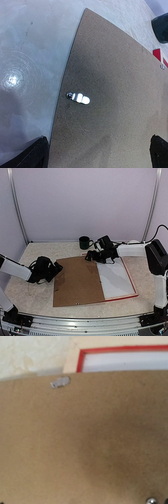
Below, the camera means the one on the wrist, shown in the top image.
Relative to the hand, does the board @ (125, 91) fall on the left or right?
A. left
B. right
B
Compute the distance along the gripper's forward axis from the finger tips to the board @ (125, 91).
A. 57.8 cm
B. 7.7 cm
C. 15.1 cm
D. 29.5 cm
B
